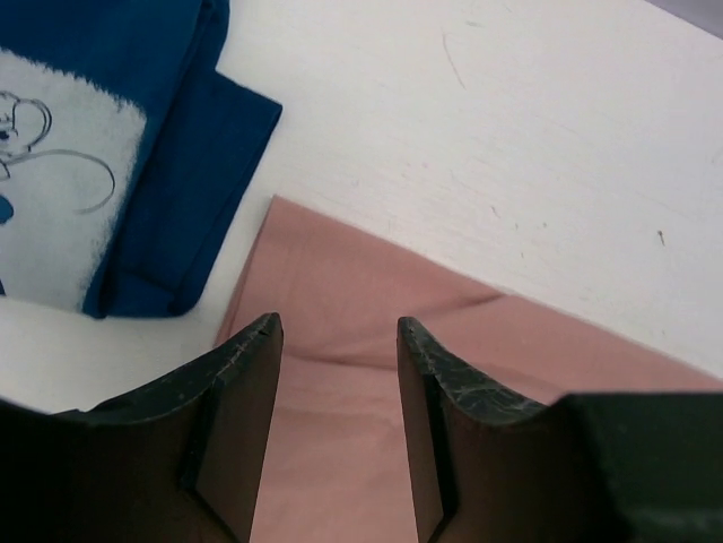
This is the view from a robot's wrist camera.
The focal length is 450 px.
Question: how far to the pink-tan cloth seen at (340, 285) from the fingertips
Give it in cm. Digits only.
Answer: 11.8

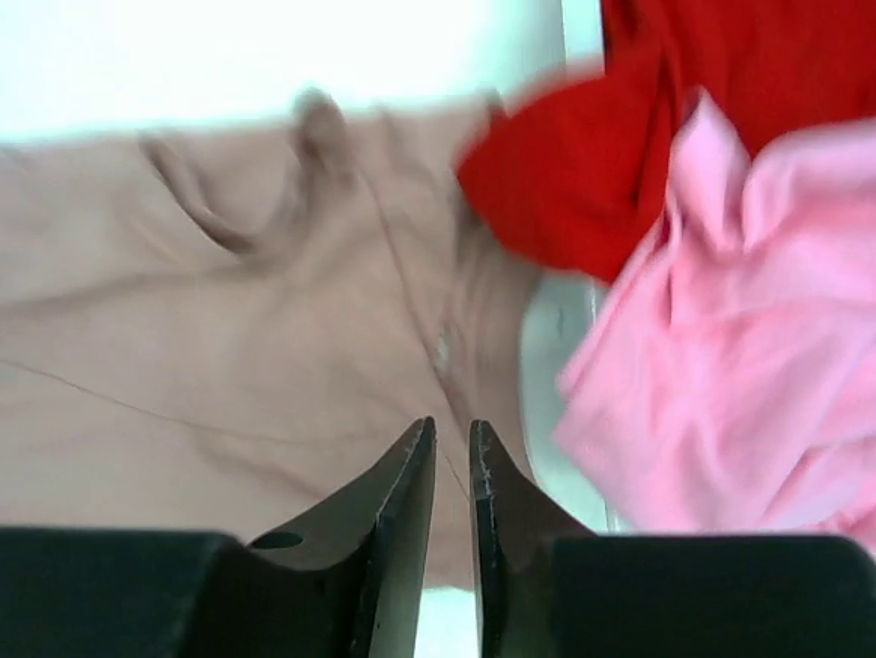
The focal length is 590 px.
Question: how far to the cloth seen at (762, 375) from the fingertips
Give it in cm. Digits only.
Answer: 11.6

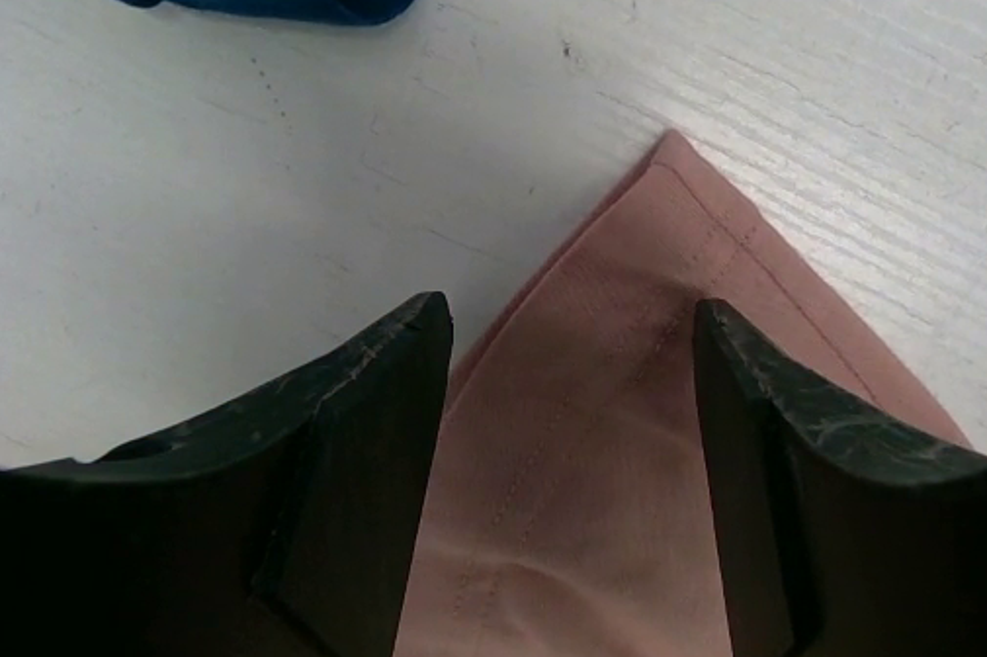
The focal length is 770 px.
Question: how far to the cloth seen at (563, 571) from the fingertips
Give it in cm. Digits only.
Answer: 5.8

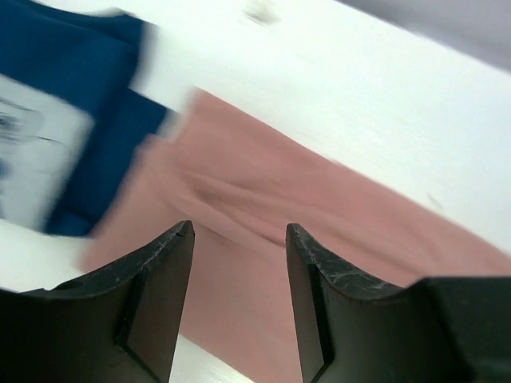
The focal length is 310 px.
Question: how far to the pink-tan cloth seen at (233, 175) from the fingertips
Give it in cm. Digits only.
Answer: 15.4

